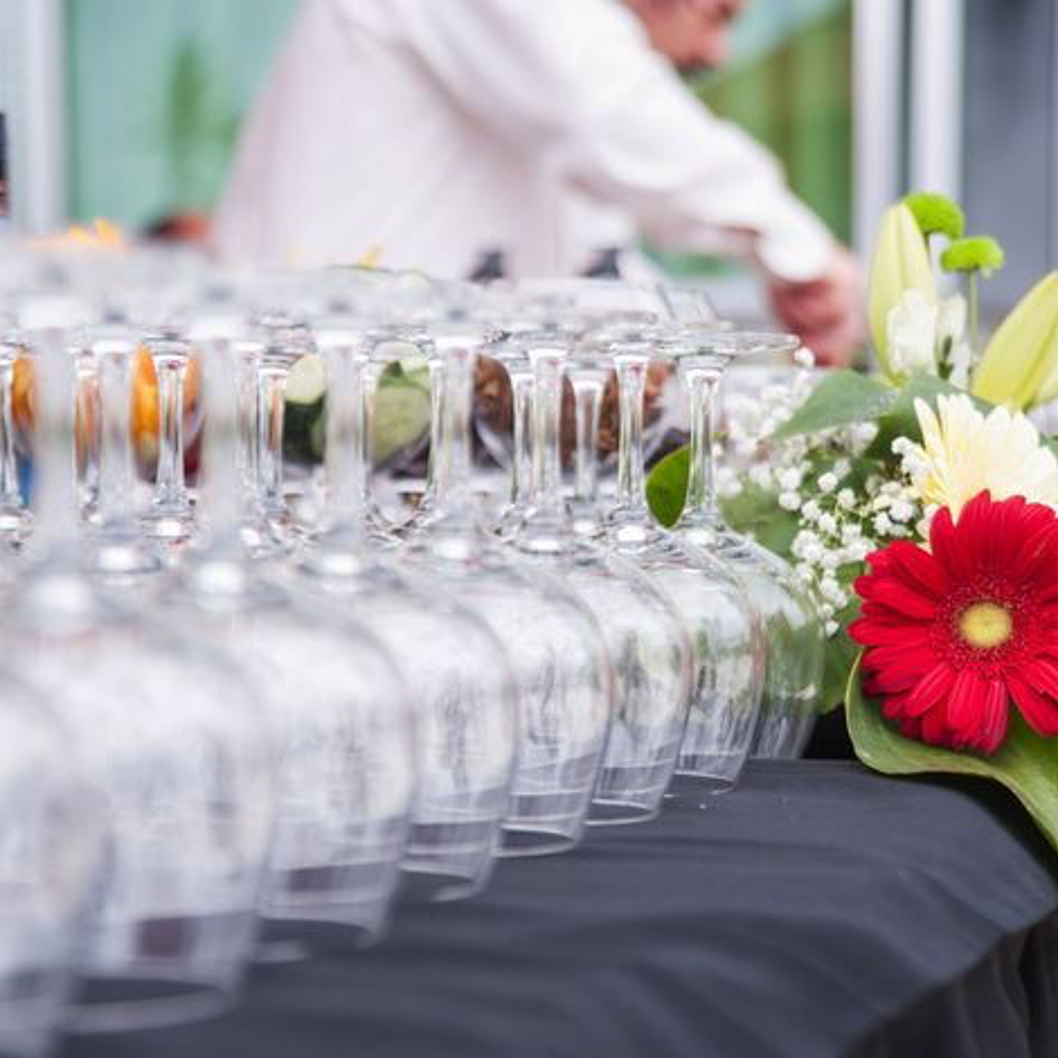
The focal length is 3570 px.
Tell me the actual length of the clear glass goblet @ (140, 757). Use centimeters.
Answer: I'd guess 17.4 centimeters.
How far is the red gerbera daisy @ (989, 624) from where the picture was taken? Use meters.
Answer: About 1.283 meters.
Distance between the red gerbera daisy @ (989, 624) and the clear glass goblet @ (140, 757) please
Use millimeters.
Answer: I get 478 millimeters.
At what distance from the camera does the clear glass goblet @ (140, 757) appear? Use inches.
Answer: Around 34.9 inches.
